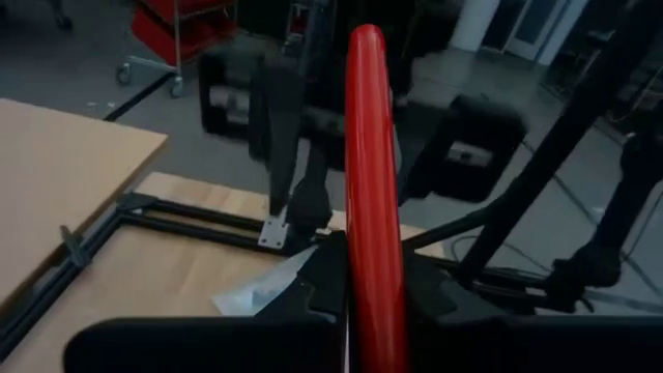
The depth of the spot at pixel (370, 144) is 93 mm.
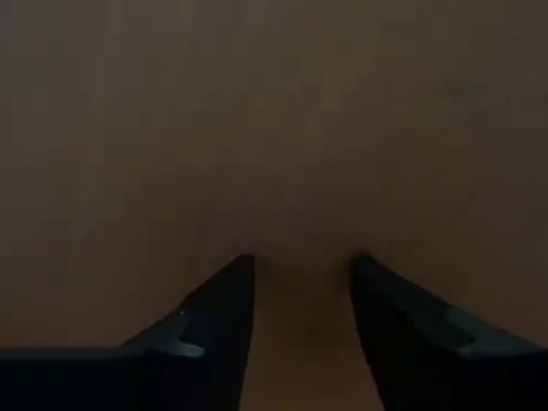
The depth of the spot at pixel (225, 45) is 91 mm.
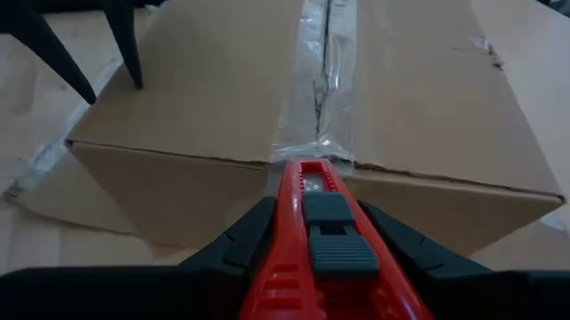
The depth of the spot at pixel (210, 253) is 63 mm.
